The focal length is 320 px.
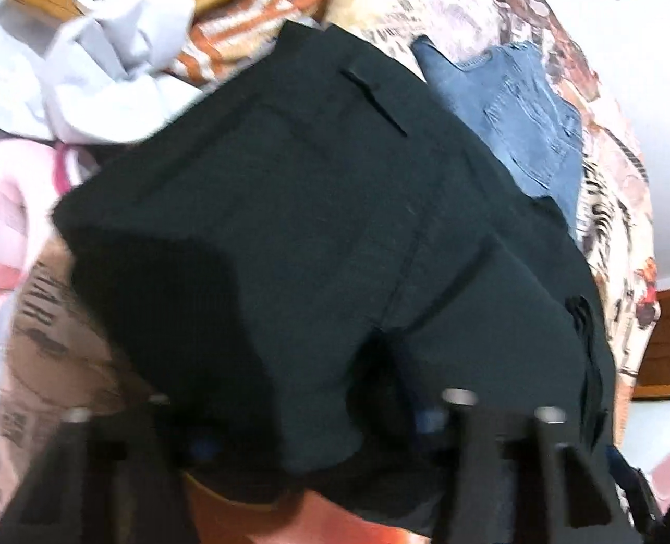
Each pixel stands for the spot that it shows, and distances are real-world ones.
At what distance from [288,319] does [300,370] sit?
18 mm

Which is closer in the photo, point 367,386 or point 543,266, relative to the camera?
point 367,386

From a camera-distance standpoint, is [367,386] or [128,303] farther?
[367,386]

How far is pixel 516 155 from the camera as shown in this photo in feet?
0.885

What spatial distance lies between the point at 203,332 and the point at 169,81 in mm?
221

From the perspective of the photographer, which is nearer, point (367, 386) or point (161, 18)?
point (367, 386)

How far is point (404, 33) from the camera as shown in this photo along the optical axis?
0.701ft

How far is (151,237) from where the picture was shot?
3.54 inches

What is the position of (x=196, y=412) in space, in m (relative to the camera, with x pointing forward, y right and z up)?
(0.086, -0.042, -0.044)

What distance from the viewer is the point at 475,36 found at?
292mm

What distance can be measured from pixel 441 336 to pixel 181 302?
0.345ft

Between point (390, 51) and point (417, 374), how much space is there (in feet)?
0.697

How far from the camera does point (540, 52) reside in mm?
368

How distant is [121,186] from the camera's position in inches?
3.48

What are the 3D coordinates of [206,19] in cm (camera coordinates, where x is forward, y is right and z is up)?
(20.6, -11.3, 22.8)

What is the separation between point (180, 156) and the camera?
9.6 centimetres

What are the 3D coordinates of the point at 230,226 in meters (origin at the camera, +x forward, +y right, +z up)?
(0.101, -0.034, 0.015)

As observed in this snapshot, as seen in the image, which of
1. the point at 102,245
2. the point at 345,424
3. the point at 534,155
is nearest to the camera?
the point at 102,245

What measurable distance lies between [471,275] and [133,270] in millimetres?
142

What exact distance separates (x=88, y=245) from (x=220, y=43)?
9.53 inches

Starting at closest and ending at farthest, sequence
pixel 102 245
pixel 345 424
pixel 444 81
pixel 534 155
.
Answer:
pixel 102 245 < pixel 345 424 < pixel 444 81 < pixel 534 155

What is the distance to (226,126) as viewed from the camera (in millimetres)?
103

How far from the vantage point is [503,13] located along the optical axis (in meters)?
0.326
